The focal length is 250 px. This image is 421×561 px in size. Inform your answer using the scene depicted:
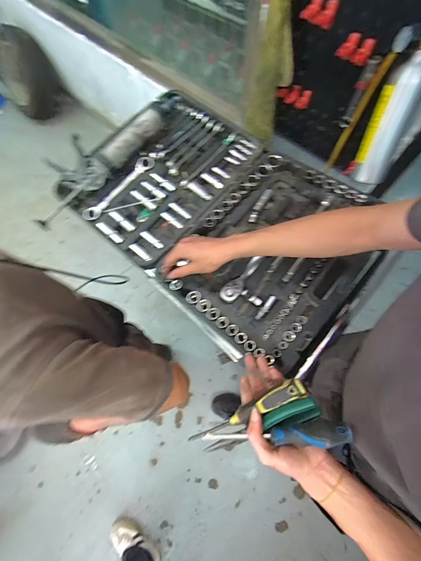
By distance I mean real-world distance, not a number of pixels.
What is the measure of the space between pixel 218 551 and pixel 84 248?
208.0 centimetres

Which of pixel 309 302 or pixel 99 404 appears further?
pixel 309 302

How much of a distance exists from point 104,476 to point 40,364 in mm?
1536

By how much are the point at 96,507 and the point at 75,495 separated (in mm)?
131

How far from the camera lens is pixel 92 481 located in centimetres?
134.7

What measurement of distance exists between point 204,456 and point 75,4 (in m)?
2.67

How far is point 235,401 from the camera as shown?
4.514 ft

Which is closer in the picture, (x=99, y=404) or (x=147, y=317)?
(x=99, y=404)

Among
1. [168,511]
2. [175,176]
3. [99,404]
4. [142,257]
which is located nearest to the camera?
[99,404]

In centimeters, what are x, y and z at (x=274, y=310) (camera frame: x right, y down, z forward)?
(13.3, 6.2, 51.1)

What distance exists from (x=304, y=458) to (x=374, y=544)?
0.11m

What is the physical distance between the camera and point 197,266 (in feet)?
1.60

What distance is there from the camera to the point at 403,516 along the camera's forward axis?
317 millimetres

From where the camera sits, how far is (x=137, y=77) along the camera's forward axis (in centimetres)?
134.2

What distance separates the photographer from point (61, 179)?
64.6 centimetres

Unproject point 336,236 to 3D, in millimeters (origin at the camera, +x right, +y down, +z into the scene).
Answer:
(212, -74, 412)

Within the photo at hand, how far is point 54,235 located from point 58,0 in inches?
54.40

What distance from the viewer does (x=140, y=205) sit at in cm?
63.5

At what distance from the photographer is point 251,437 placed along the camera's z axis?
346mm

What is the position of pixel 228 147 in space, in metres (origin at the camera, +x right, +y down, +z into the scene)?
(0.050, -0.374, 0.688)

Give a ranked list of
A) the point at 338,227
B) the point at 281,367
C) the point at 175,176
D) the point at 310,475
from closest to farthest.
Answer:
the point at 310,475 → the point at 338,227 → the point at 281,367 → the point at 175,176

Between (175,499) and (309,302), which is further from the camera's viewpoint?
(175,499)

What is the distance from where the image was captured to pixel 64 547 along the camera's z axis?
123.7 centimetres
